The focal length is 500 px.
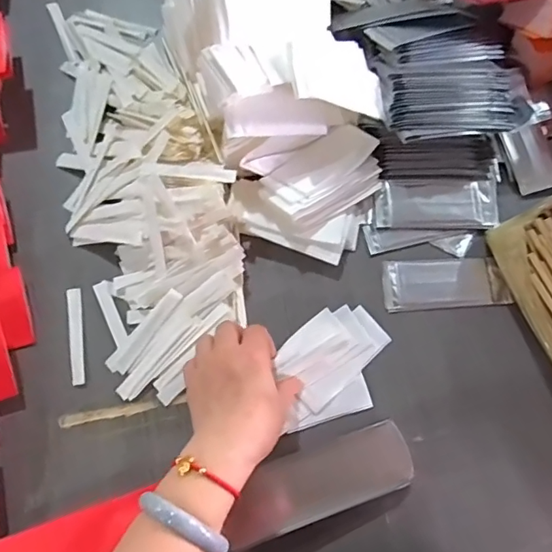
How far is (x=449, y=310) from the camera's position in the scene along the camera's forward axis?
0.480 m

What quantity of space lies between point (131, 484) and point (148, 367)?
0.101 metres

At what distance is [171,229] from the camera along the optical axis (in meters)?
0.449

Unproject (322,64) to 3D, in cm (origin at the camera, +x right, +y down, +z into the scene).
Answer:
(4.1, -19.0, 44.5)

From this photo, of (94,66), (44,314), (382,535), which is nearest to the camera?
(382,535)

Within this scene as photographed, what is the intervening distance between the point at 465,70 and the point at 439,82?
34 mm

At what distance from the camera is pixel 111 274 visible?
0.484 m

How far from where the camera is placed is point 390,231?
49.6 centimetres

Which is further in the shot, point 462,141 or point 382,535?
point 462,141

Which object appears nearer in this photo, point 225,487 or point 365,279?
point 225,487

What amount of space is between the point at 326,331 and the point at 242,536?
441 mm

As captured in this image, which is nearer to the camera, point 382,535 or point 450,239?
point 382,535

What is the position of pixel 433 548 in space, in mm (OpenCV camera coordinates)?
(129, 224, 408)

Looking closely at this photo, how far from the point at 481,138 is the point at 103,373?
421 millimetres

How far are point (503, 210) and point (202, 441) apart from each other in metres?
0.369

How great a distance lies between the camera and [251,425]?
1.165 feet

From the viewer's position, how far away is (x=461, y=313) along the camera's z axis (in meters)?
0.479

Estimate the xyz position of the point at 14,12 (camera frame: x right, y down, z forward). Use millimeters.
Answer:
(-302, -304, 573)

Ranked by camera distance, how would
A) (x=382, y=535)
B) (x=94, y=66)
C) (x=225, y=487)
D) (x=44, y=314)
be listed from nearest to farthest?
(x=225, y=487) < (x=382, y=535) < (x=44, y=314) < (x=94, y=66)

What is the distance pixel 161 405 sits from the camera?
44.9cm

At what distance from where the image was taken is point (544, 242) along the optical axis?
44.0cm

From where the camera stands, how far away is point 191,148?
0.468 meters

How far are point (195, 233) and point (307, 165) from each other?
127 millimetres
